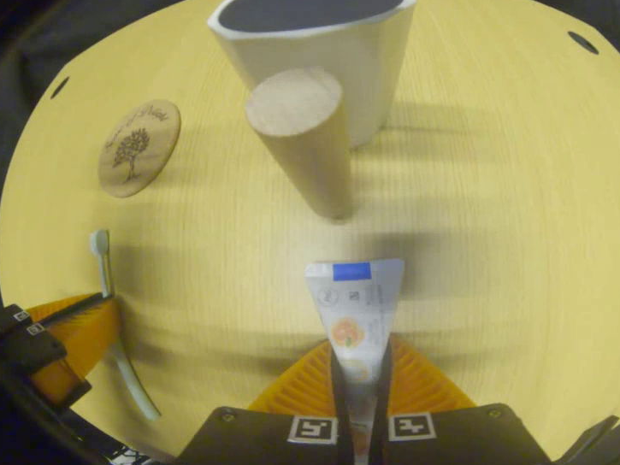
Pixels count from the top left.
dist point (552, 397) to the coaster at (138, 148)?
A) 39 centimetres
B) 21 centimetres
C) 6 centimetres
D) 12 centimetres
Answer:
A)
dist the cup at (317, 44) to the worktop at (538, 214)?
A) 36 centimetres
B) 162 centimetres
C) 17 centimetres
D) 76 centimetres
Answer:
C)
dist point (554, 56) to point (505, 176)?
A) 12 centimetres
B) 21 centimetres
Answer:
B)
